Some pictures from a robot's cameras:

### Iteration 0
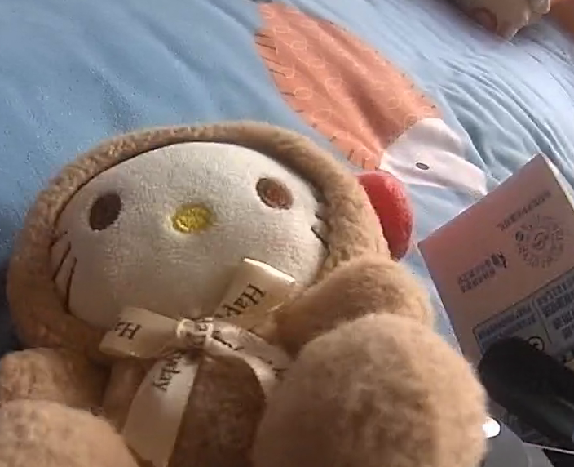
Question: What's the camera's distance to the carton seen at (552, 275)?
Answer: ~0.128 metres.

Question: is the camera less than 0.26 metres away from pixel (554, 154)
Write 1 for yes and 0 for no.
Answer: 0


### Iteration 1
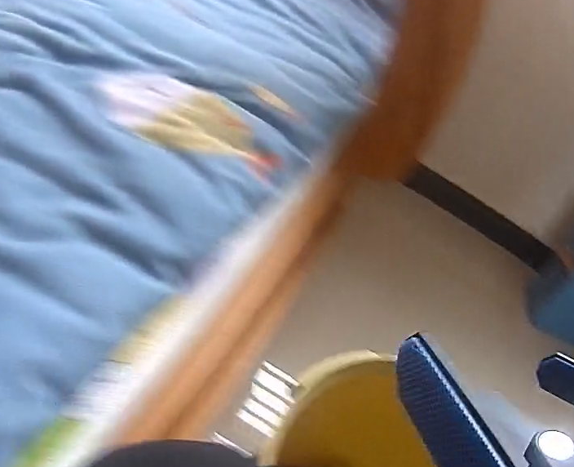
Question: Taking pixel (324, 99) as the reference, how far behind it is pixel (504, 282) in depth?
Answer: ~0.656 metres.

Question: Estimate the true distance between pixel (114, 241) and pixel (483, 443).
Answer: ~0.262 metres.

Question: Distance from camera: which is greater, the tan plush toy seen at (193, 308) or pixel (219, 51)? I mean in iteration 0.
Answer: Pixel (219, 51).

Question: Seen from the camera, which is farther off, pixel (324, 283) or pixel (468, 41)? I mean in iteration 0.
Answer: Pixel (468, 41).

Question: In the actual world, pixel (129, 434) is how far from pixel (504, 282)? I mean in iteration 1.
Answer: ~1.117 metres.

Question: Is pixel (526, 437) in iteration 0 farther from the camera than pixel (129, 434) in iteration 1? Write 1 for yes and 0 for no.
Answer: 0

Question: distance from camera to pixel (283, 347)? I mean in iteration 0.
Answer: ~0.085 metres.

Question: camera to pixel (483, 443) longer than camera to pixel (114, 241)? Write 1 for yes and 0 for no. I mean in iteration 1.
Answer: 0

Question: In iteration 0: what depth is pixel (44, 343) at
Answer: ~0.090 metres.

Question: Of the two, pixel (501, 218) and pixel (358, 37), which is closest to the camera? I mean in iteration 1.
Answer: Pixel (358, 37).

